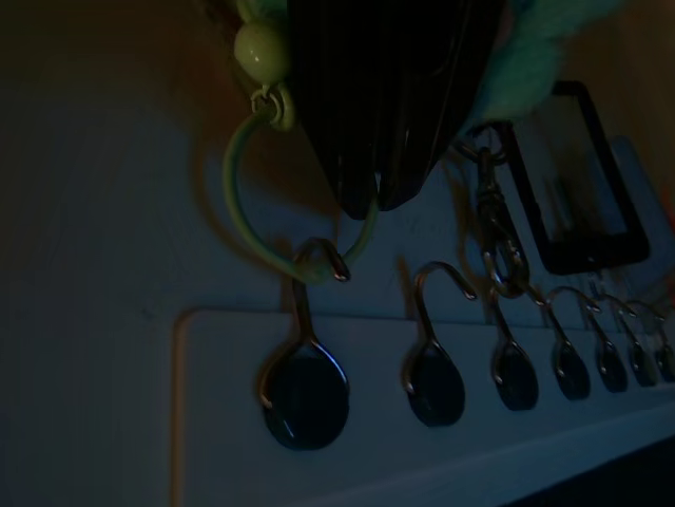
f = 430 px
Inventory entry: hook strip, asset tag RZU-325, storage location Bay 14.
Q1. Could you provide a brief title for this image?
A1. Gripper Above a Dim Row of Hooks

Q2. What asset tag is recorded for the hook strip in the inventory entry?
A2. RZU-325

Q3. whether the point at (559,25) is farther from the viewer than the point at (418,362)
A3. No.

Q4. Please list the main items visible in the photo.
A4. Metal hooks, green loop, bead, metal clasp, black-framed holder, teal fluffy item, black gripper

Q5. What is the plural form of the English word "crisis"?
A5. Crises

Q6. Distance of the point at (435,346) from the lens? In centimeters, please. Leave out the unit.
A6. 11.4

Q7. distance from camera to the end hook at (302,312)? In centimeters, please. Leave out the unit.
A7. 9.5

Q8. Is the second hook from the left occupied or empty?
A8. The second hook from the left appears to be empty.

